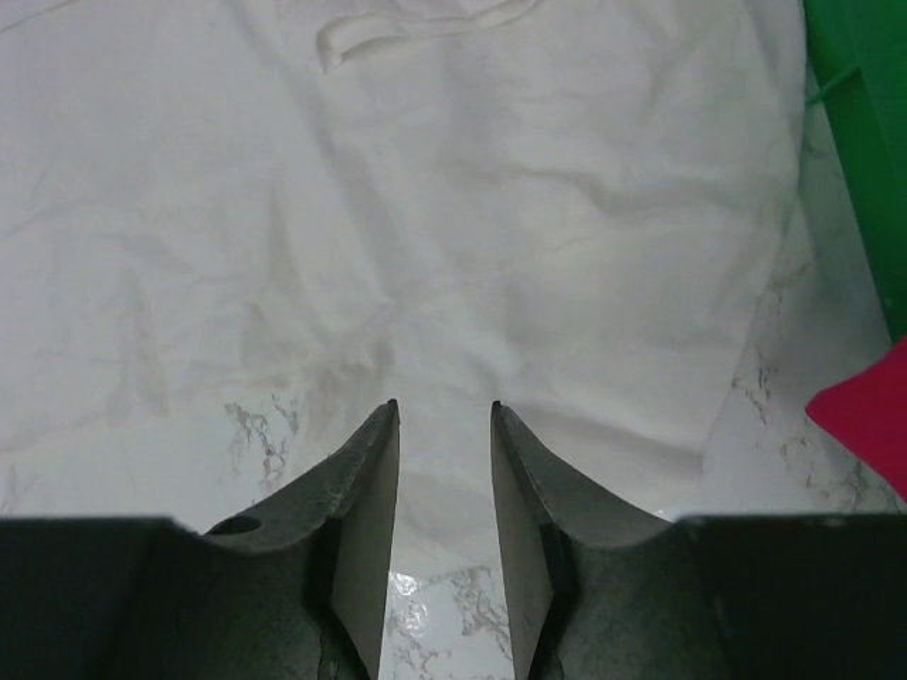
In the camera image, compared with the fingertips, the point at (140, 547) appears lower.
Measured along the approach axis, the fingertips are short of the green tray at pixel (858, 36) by 9.3 centimetres.
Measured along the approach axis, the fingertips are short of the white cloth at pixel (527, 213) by 11.2 centimetres.
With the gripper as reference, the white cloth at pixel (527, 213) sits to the right.
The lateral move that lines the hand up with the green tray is 12.4 centimetres to the right.
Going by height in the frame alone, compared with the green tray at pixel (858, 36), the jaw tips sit lower.
